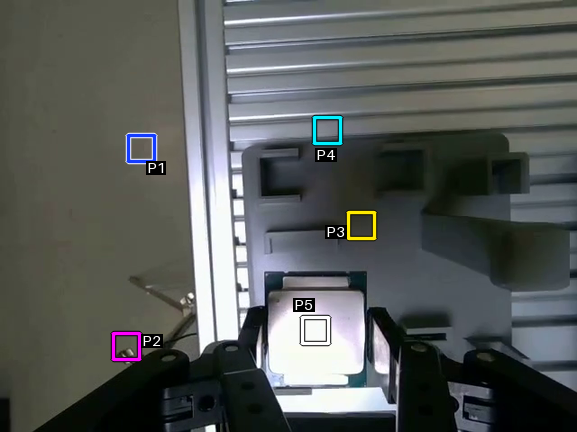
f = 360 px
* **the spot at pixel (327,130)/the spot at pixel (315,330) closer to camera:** The spot at pixel (315,330).
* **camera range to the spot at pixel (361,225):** 0.289 m.
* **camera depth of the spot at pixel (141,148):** 1.135 m.
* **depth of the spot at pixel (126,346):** 1.160 m.
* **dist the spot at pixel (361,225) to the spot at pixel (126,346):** 1.131 m.
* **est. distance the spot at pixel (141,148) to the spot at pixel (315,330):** 1.136 m.
